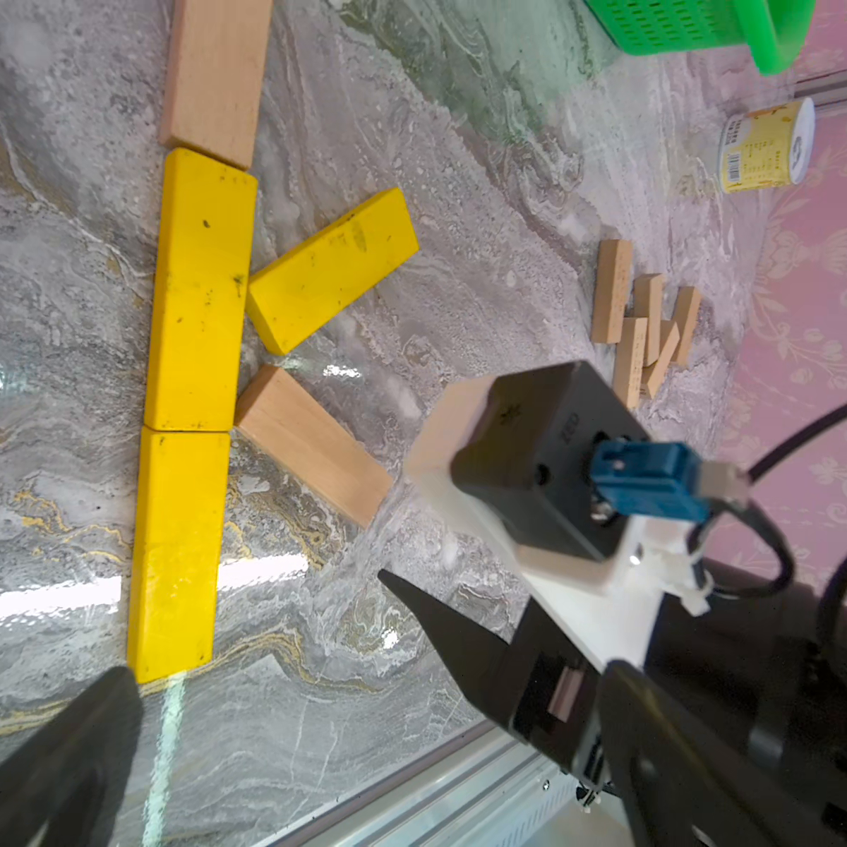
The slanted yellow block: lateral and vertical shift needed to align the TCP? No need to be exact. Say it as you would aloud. left by sixteen millimetres and up by fifty millimetres
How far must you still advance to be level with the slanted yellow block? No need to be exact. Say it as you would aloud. one hundred forty-six millimetres
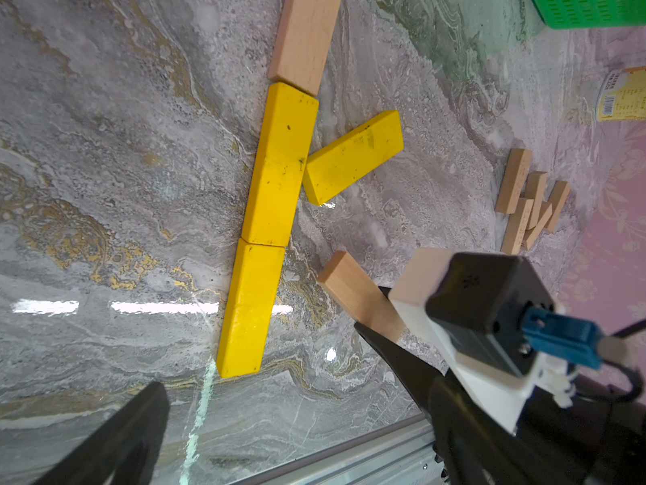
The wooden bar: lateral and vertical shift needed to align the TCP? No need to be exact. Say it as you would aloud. right by three millimetres and up by one hundred twelve millimetres
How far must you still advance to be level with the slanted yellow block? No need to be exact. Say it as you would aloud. one hundred forty millimetres
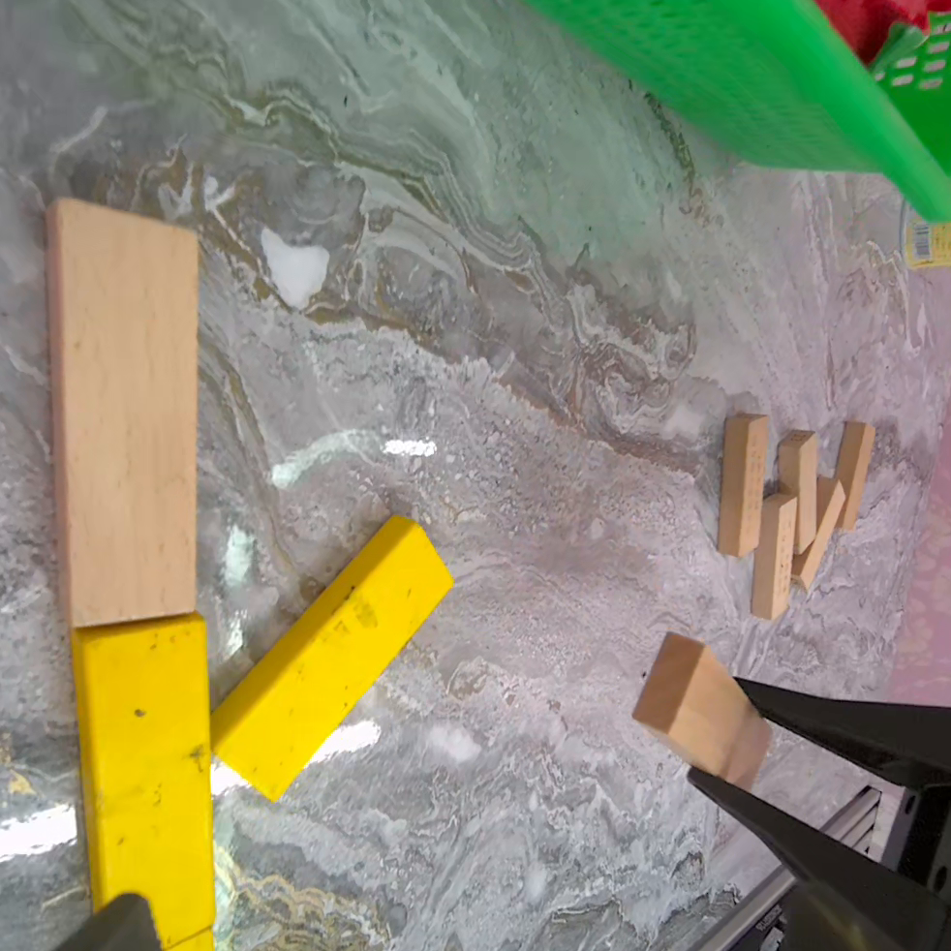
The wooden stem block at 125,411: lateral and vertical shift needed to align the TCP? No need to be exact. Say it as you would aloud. left by eighty-one millimetres and up by forty-six millimetres
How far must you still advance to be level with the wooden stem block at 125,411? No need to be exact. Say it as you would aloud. eighty-eight millimetres
